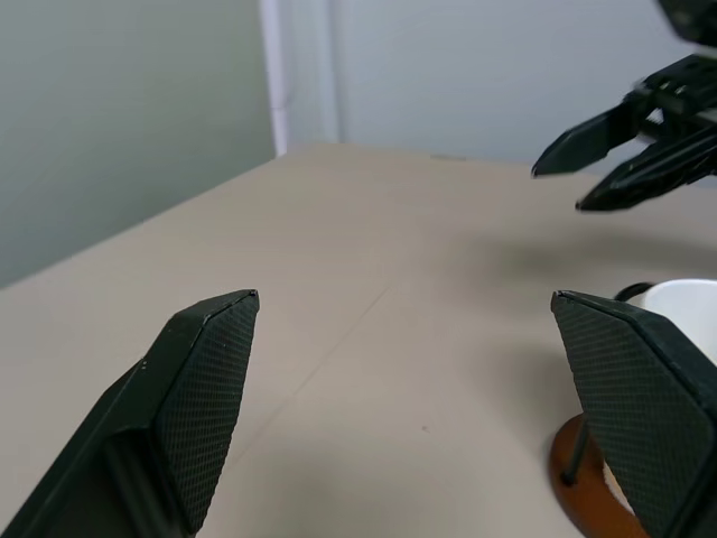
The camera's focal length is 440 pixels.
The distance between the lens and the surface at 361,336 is 40.3 cm.
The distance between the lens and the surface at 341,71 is 94.3 cm.
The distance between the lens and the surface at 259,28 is 94.4 cm.
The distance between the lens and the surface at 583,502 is 25.4 cm.
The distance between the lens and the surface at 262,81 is 98.4 cm.
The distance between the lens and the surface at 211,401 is 7.4 cm.
